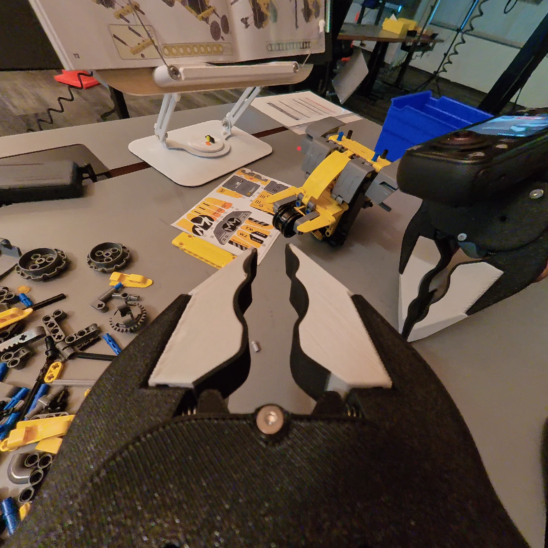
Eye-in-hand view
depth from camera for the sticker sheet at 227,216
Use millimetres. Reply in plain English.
It's 330 millimeters away.
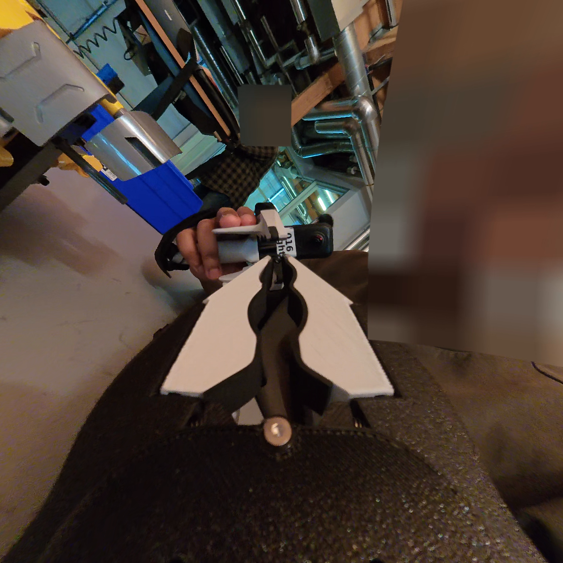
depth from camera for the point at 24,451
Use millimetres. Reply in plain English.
It's 96 millimeters away.
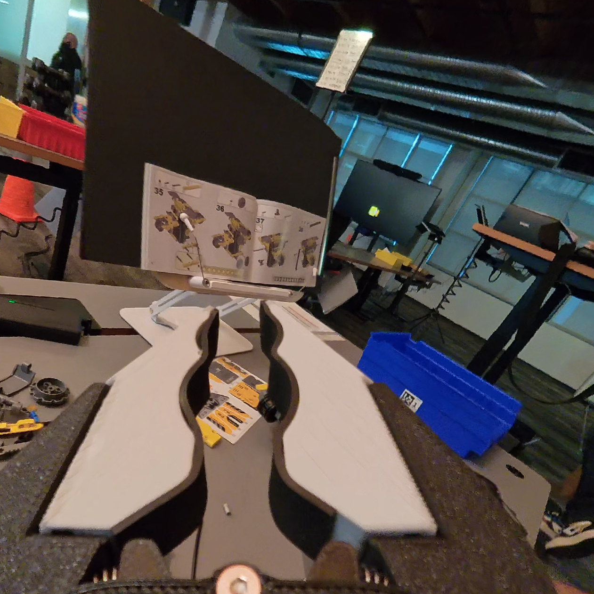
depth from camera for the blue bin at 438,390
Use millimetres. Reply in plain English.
It's 741 millimeters away.
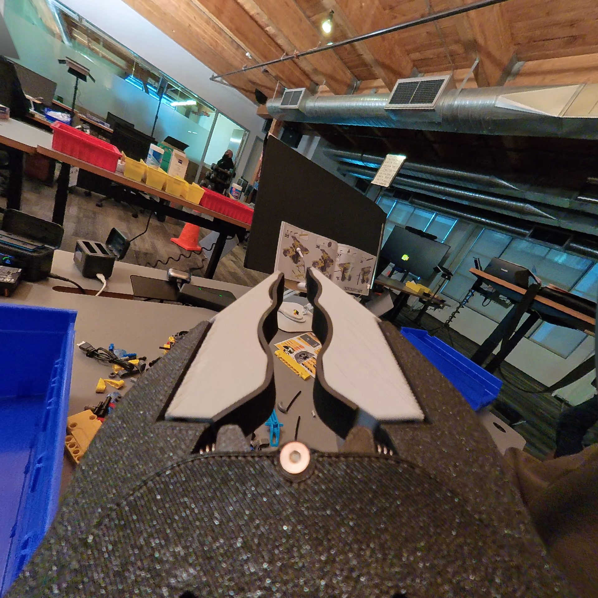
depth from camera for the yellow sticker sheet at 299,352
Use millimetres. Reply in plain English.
It's 601 millimeters away.
